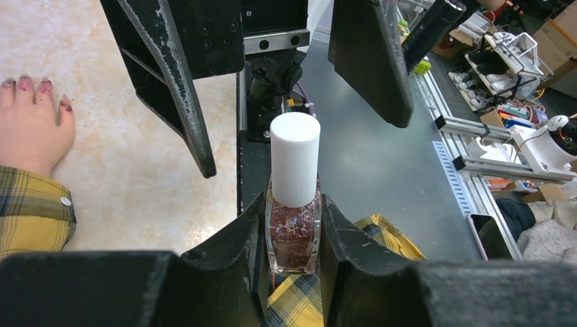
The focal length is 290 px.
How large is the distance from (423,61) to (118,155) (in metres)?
0.797

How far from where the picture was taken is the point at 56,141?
0.369m

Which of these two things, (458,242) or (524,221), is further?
(524,221)

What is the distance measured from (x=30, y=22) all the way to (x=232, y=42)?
0.537 meters

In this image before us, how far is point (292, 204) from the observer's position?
108mm

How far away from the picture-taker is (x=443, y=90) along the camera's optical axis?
2.658 m

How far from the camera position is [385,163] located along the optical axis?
2.000 feet

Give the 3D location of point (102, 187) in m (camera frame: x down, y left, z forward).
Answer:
(0.031, 0.252, 0.385)

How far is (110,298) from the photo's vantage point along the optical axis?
31mm

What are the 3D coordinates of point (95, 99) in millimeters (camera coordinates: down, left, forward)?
(-98, 304, 448)

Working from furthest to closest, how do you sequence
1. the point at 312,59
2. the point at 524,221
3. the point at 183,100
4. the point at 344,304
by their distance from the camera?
the point at 524,221
the point at 312,59
the point at 183,100
the point at 344,304

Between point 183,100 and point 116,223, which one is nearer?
point 183,100

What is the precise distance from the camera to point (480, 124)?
79.9 centimetres

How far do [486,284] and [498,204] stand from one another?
0.863 metres

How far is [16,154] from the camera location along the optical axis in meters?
0.332

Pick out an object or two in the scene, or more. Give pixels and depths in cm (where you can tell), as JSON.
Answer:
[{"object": "glass polish bottle", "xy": [294, 238]}, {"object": "table", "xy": [136, 170], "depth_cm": 41.4}]

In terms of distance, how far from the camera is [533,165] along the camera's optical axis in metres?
0.773

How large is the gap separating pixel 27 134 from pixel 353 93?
59.4cm
